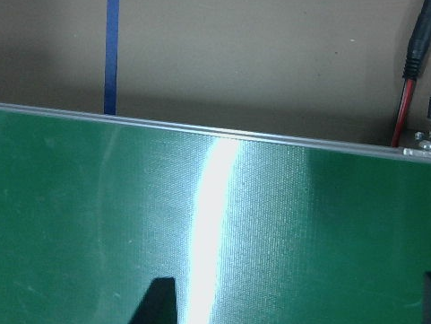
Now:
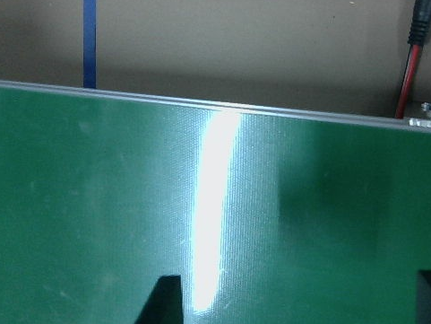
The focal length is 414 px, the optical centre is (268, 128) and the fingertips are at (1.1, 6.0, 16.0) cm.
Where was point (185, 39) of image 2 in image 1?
[197, 69]
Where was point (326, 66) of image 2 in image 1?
[327, 96]
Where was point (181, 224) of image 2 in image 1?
[178, 235]
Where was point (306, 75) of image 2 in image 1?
[307, 104]
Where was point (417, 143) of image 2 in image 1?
[409, 170]
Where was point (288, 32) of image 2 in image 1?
[293, 65]
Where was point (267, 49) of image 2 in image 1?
[272, 80]
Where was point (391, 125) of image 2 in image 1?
[386, 154]
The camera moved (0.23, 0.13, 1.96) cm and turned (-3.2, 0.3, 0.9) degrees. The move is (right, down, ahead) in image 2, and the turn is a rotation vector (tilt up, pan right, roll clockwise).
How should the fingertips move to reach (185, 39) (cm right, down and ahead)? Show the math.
Same point in image 1: (197, 69)
Lens distortion: small
Corrected for the turn = (197, 69) rotated by (3.2, -0.3, -0.9) degrees = (193, 46)
Disparity in x = 193 - 185 = 8 px, too small to triangulate
Depth by eye ≈ 25.1 cm
Right of the camera = (x - centre x) * depth / focal length = (185 - 268) * 25.1 / 414 = -5.0 cm
Down from the camera = (y - centre y) * depth / focal length = (39 - 128) * 25.1 / 414 = -5.4 cm
Offset = (right, down, depth) - fingertips = (-5.0, -5.4, 25.1) - (1.1, 6.0, 16.0) = (-6.1, -11.4, 9.1) cm
Between the fingers? no
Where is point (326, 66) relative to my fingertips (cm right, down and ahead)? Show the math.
Same point in image 1: (327, 96)
Lens distortion: small
Corrected for the turn = (327, 96) rotated by (3.2, -0.3, -0.9) degrees = (324, 72)
Disparity in y = 72 - 66 = 6 px, too small to triangulate
Depth by eye ≈ 22.8 cm
Right of the camera = (x - centre x) * depth / focal length = (326 - 268) * 22.8 / 414 = 3.2 cm
Down from the camera = (y - centre y) * depth / focal length = (66 - 128) * 22.8 / 414 = -3.4 cm
Offset = (right, down, depth) - fingertips = (3.2, -3.4, 22.8) - (1.1, 6.0, 16.0) = (2.1, -9.4, 6.8) cm
Between the fingers? no
